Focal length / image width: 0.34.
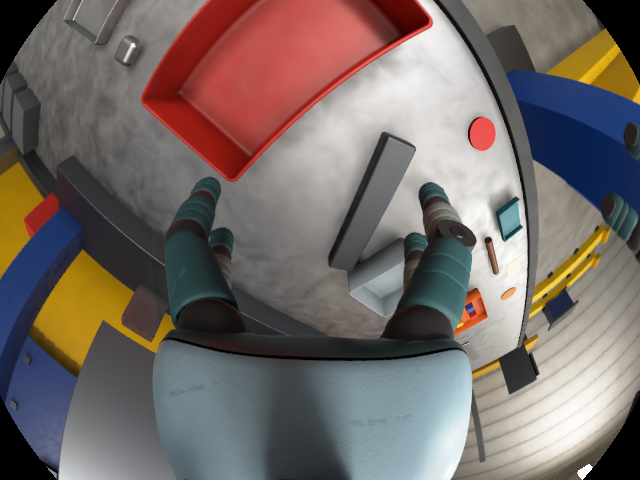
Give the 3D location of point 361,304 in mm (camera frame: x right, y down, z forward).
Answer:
(110, 171, 543)

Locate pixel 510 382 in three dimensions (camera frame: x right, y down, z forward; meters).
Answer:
(2.742, 2.051, 1.703)

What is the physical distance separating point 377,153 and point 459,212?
22.2cm

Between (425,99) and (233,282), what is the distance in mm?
544

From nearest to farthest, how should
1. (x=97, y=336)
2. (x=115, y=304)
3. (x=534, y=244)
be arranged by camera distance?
(x=97, y=336), (x=534, y=244), (x=115, y=304)

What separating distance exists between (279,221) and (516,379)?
12.317ft

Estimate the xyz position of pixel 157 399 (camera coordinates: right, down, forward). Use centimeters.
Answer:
(-3.3, 3.3, 2.6)

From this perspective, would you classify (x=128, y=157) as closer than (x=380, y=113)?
No

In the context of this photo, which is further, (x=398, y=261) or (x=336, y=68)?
(x=398, y=261)

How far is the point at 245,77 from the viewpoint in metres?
0.222

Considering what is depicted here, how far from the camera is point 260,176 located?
325 mm

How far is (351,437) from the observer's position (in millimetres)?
21

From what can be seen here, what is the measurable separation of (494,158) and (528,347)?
16.552 ft

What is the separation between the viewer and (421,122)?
26.2 centimetres

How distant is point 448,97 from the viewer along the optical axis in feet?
0.756

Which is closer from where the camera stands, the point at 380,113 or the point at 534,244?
the point at 380,113

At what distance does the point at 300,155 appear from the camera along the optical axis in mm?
304

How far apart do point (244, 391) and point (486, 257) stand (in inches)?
23.75

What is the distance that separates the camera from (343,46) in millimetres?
196

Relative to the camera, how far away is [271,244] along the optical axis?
415 mm

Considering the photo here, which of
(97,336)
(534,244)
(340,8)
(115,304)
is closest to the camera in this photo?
(340,8)

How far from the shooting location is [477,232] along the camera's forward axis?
1.272ft

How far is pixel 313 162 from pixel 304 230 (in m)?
0.131
